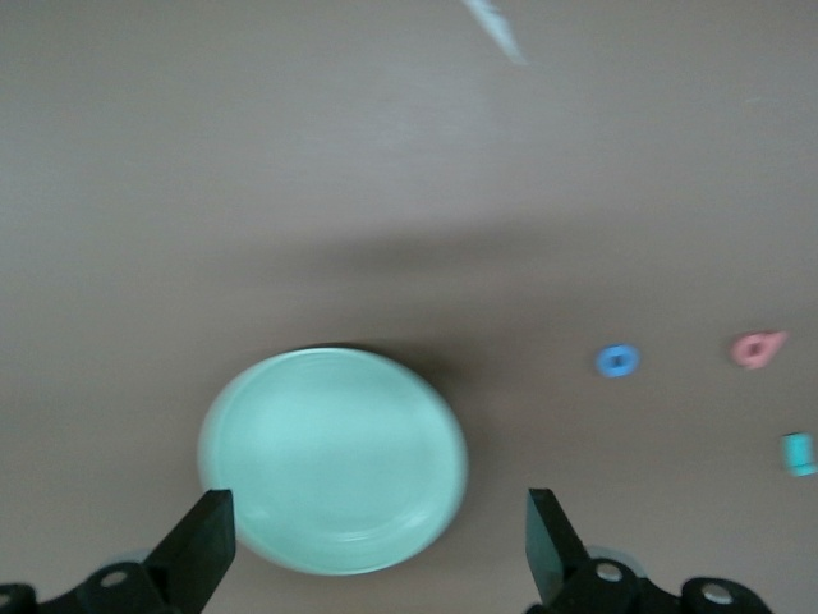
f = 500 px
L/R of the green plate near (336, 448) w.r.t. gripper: left
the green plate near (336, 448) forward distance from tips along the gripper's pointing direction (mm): 232
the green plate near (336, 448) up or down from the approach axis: down
